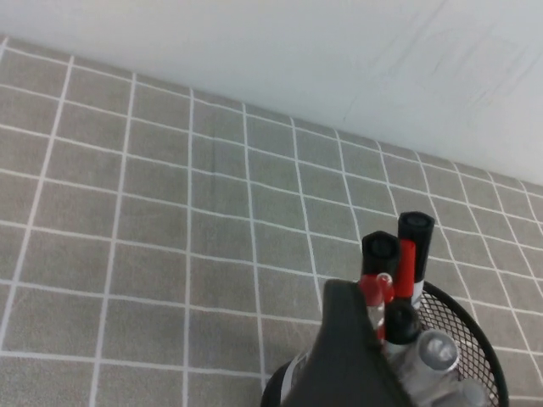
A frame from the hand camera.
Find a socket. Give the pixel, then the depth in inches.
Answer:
not in frame
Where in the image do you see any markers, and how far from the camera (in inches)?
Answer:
(395, 254), 8 inches
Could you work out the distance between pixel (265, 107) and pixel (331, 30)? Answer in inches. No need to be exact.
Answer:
4 inches
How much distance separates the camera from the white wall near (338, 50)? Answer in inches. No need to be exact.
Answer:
18 inches
